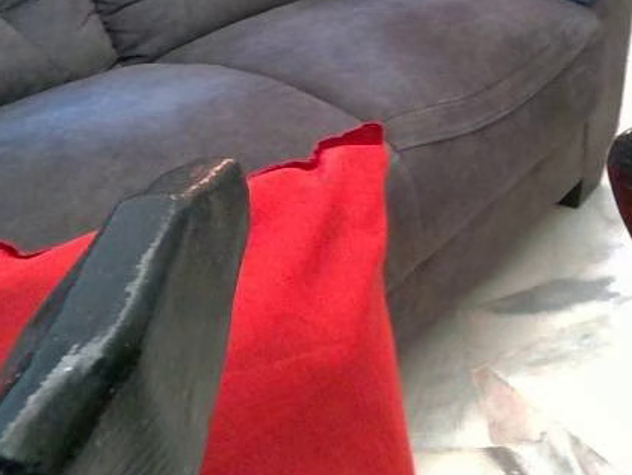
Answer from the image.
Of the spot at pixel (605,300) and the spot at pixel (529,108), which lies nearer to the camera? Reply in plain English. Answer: Out of the spot at pixel (605,300) and the spot at pixel (529,108), closest to the camera is the spot at pixel (529,108).
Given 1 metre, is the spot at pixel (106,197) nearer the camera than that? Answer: yes
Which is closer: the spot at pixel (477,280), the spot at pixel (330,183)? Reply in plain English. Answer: Depth-wise, of the spot at pixel (477,280) and the spot at pixel (330,183), the nearer is the spot at pixel (330,183).
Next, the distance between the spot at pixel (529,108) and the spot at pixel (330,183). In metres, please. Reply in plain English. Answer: The real-world distance between the spot at pixel (529,108) and the spot at pixel (330,183) is approximately 0.572 metres.
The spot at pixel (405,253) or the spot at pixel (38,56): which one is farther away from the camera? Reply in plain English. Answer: Of the spot at pixel (405,253) and the spot at pixel (38,56), the one farther from the camera is the spot at pixel (38,56).
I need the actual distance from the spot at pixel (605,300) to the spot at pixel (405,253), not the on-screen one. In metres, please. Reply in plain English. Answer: The Euclidean distance from the spot at pixel (605,300) to the spot at pixel (405,253) measures 0.414 metres.
